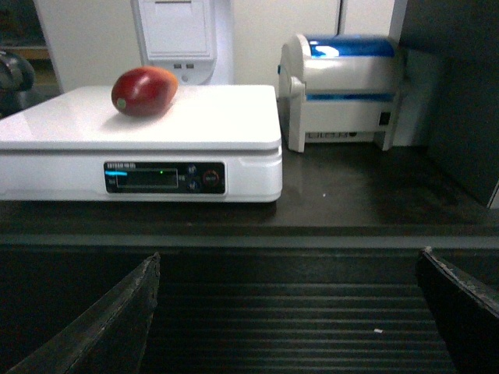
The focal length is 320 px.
Could you say whether the mango or the white-and-blue printer is closer to the end effector tips? Answer: mango
